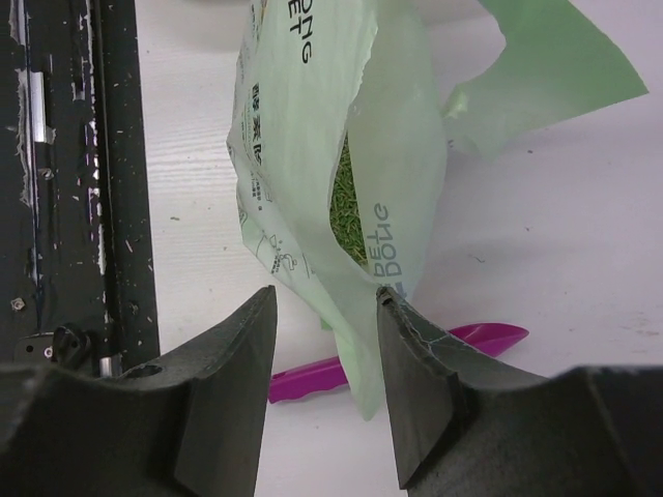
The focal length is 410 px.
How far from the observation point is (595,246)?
0.390 meters

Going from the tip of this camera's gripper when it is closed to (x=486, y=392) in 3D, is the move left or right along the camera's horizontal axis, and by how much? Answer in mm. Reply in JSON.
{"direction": "right", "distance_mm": 20}

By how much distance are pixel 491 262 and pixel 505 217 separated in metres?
0.046

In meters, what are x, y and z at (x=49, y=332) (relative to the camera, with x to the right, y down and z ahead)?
(-0.258, 0.076, 0.366)

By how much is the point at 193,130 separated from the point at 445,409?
38.7 centimetres

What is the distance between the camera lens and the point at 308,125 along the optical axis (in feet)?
0.485

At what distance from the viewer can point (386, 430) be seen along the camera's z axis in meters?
0.373

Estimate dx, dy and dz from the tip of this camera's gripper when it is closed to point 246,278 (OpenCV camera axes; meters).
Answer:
(-0.078, 0.010, 0.231)

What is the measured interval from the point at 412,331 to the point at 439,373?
2.7 cm

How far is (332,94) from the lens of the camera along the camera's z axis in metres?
0.137

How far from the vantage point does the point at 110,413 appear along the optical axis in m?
0.041

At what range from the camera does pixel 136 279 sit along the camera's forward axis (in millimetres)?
387

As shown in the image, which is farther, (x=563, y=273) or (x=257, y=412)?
(x=563, y=273)

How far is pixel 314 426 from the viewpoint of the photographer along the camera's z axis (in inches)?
14.63

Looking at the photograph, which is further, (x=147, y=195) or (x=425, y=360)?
(x=147, y=195)

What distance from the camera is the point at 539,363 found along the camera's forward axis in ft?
1.249

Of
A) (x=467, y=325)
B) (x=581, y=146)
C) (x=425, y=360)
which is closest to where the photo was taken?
(x=425, y=360)

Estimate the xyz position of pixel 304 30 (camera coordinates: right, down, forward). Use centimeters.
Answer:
(-1.0, -8.0, 14.6)

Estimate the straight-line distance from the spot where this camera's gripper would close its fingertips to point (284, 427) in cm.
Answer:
26.9

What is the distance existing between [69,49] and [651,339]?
0.630 meters

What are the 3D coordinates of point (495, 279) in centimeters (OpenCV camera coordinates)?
(15.7, 2.8, 38.6)

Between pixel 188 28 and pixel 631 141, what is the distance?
0.455 m

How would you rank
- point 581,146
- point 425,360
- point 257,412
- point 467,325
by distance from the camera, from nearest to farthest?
point 425,360 < point 257,412 < point 467,325 < point 581,146

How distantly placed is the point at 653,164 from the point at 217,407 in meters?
0.486

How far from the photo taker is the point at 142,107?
394 mm

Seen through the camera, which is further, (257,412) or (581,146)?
(581,146)

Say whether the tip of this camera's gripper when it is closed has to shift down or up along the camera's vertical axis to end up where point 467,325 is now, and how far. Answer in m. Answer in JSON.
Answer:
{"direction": "down", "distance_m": 0.053}
